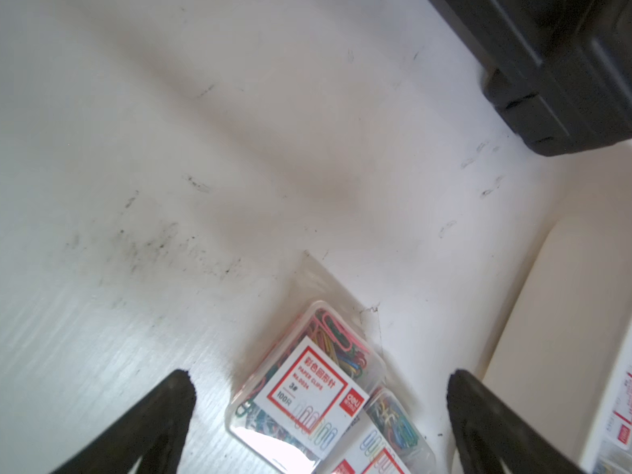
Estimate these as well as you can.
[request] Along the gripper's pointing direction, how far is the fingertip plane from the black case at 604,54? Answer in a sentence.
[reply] Along where the gripper points, the separation between its tips and the black case at 604,54 is 87 millimeters.
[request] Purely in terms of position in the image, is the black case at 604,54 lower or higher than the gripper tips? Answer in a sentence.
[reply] In the image, the black case at 604,54 appears higher than the gripper tips.
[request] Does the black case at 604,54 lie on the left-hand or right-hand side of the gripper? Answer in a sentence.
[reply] The lateral correction needed for the black case at 604,54 is to the right.
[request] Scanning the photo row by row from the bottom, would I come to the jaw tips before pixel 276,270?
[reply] Yes.
